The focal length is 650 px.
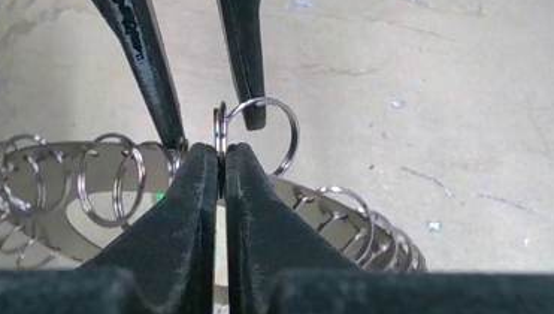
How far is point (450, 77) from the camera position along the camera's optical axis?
1.213 ft

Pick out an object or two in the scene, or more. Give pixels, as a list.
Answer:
- keyring [78,186]

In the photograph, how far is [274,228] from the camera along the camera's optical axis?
0.095 metres

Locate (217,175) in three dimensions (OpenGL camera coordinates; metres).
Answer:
(-0.012, -0.003, -0.125)

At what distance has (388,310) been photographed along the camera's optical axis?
3.4 centimetres

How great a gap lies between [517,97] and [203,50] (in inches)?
6.94

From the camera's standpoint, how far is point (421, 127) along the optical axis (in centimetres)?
34.9

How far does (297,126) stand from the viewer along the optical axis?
1.083 ft

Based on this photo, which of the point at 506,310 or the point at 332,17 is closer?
the point at 506,310

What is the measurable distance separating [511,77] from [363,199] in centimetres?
12.4

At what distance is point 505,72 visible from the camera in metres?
0.377

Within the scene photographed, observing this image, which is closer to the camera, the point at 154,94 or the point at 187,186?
the point at 187,186

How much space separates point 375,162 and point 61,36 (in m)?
0.182

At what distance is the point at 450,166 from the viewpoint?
34.0 centimetres

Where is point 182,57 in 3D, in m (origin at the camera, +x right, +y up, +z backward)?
(-0.052, 0.055, -0.351)

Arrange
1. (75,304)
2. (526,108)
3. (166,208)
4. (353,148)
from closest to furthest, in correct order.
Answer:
1. (75,304)
2. (166,208)
3. (353,148)
4. (526,108)

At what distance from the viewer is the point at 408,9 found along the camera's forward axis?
0.393 m

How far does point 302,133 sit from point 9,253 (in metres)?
0.152
